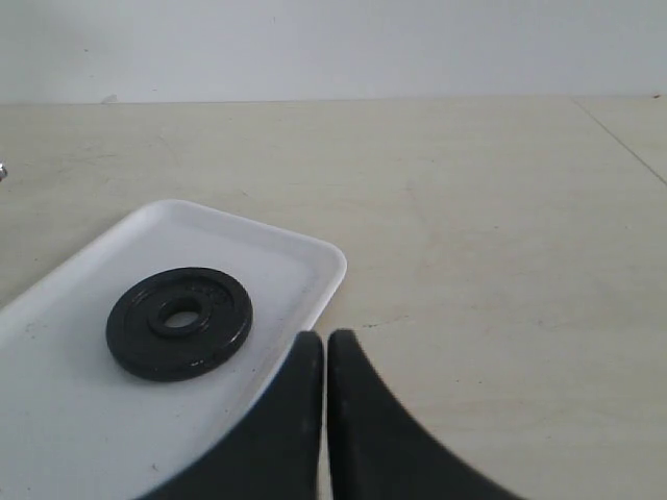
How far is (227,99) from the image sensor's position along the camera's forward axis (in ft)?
2.148

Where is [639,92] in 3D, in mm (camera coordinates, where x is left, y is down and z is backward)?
(-401, -178, -676)

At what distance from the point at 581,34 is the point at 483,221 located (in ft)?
1.074

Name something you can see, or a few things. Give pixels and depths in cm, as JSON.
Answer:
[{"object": "tray", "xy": [266, 261], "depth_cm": 40.7}, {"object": "black plate", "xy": [179, 322], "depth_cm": 35.3}]

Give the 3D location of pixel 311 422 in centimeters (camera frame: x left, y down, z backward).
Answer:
(0.3, 2.9, -7.8)

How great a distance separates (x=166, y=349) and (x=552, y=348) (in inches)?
9.81

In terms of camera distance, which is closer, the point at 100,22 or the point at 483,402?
the point at 483,402

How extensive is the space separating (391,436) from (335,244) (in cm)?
35.4

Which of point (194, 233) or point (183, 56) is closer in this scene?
point (194, 233)

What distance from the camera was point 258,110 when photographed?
641mm

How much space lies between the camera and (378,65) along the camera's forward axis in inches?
25.04

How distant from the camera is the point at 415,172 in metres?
0.523

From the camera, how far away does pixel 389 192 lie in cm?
49.2

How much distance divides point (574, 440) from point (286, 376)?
25.9 centimetres

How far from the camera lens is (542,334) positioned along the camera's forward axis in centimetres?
35.0

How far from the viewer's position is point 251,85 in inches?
25.36

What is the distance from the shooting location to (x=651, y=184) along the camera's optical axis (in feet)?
1.660

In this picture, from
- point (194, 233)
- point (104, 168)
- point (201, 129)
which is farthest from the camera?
point (201, 129)
